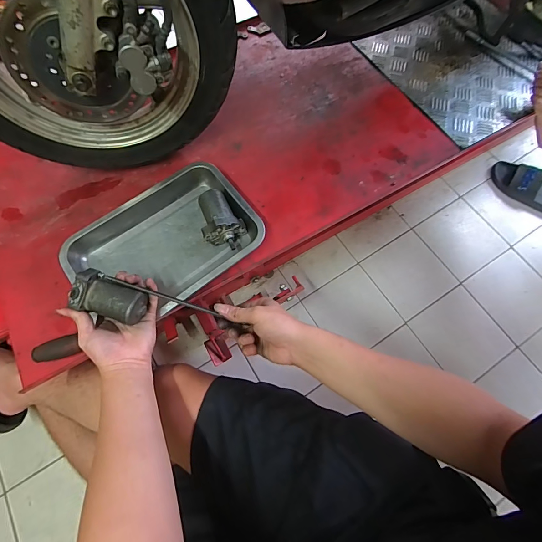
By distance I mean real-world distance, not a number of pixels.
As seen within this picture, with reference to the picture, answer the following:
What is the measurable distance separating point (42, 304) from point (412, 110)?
2.634 ft

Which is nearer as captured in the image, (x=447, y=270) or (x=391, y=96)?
(x=391, y=96)

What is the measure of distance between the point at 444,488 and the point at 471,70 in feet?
2.608

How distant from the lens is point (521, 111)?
0.662m

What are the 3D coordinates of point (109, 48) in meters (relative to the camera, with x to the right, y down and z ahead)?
(-0.201, -0.277, 0.390)

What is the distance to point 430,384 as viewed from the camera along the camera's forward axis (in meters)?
0.385

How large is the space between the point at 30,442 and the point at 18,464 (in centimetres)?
4.7

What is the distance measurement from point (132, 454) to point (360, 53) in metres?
0.874

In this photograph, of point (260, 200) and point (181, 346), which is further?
point (181, 346)

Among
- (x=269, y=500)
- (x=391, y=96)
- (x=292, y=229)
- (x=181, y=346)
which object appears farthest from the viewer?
(x=181, y=346)

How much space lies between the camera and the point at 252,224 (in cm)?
58.0

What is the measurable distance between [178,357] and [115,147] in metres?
0.526

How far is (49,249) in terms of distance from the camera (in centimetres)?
59.5

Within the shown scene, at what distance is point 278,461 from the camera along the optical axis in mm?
436

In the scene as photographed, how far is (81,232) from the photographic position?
55.8cm

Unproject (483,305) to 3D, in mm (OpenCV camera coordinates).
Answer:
(546, 86, 868)

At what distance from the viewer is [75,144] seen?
562 millimetres

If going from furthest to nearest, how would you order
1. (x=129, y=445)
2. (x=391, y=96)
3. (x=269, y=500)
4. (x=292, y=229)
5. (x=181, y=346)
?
(x=181, y=346)
(x=391, y=96)
(x=292, y=229)
(x=269, y=500)
(x=129, y=445)

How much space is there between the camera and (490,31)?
0.720m

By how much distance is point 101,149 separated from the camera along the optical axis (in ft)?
1.903

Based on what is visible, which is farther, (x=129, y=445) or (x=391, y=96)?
(x=391, y=96)

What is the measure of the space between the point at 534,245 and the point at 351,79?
64.4cm

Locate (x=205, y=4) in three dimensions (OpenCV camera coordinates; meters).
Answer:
(-0.088, -0.361, 0.420)
